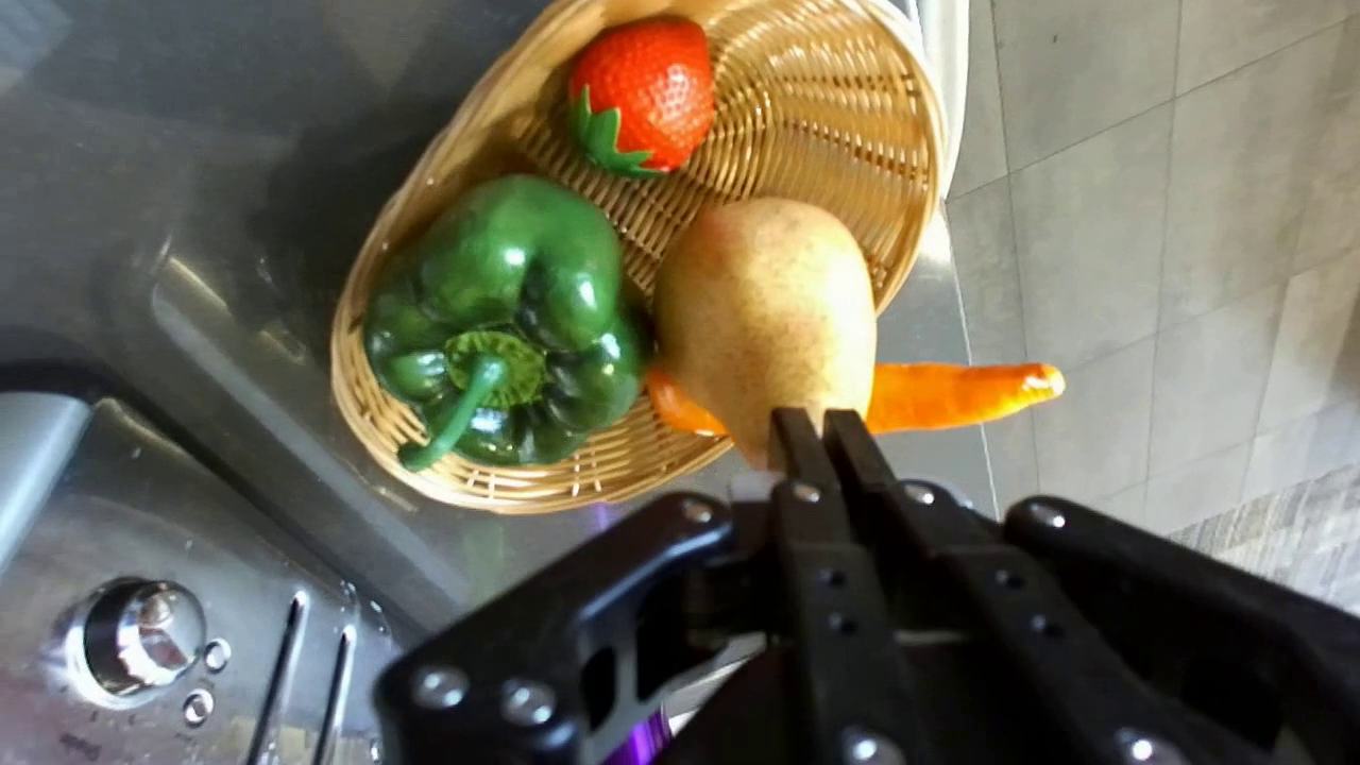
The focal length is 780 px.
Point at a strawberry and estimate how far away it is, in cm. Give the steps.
Position in the image: (648, 89)
Opposite edges: (567, 97), (714, 97)
Size in the image = 714 - 567 = 147 px
Real size ≈ 4.4 cm
Distance from the camera = focal length × real size / size in the image = 780 × 4.4 / 147 = 23.3 cm
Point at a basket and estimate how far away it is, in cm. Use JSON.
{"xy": [839, 96], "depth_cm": 25.0}
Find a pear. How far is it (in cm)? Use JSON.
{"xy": [769, 299], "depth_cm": 18.9}
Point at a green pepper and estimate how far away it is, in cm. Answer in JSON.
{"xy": [511, 308], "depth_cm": 21.2}
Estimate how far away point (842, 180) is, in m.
0.265
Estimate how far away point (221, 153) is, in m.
0.256
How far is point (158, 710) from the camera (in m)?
0.256
